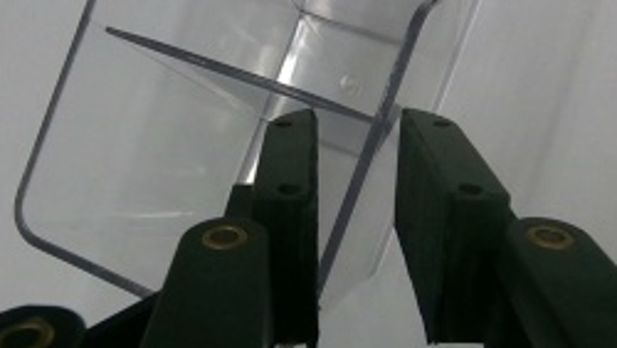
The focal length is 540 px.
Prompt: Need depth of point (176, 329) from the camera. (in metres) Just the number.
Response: 0.062

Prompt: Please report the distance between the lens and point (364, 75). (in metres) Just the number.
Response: 0.195

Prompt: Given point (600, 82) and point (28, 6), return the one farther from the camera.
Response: point (28, 6)

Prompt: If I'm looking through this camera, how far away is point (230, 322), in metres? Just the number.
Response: 0.062

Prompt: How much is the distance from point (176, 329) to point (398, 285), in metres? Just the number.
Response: 0.136

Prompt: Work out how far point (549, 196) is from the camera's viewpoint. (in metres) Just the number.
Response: 0.176

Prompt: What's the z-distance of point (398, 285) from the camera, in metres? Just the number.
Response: 0.187

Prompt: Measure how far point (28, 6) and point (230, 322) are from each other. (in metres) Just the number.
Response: 0.223

